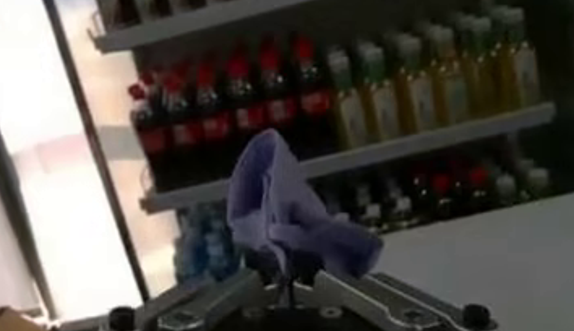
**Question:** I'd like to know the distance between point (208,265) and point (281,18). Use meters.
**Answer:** 0.64 meters.

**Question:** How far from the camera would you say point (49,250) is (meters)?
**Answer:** 1.89 meters.

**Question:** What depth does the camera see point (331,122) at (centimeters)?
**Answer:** 115 centimeters.

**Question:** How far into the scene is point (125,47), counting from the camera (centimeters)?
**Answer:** 108 centimeters.

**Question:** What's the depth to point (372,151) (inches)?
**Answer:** 44 inches.

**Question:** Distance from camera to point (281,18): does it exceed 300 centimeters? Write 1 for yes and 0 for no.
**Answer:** 0

